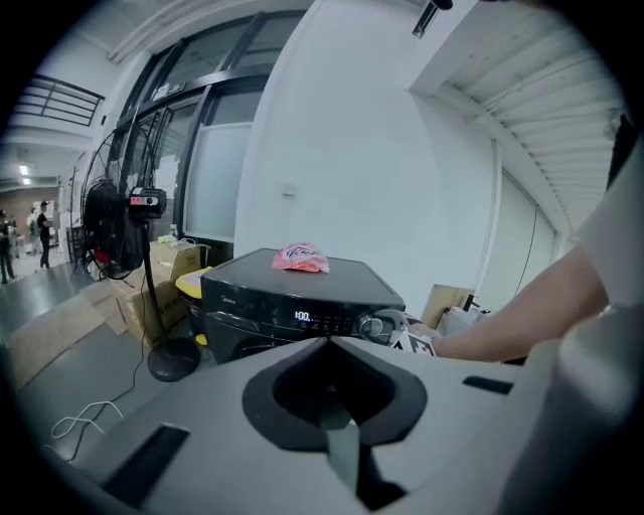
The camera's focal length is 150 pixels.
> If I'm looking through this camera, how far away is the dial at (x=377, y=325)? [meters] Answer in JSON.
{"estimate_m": 0.355}
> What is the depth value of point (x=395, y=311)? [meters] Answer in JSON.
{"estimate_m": 0.312}
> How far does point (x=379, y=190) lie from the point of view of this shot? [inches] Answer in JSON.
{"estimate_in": 38.5}
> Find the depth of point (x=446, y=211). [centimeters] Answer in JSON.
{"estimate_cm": 100.0}
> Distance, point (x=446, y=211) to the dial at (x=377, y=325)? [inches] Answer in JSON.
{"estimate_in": 47.4}
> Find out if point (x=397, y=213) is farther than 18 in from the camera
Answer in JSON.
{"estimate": true}
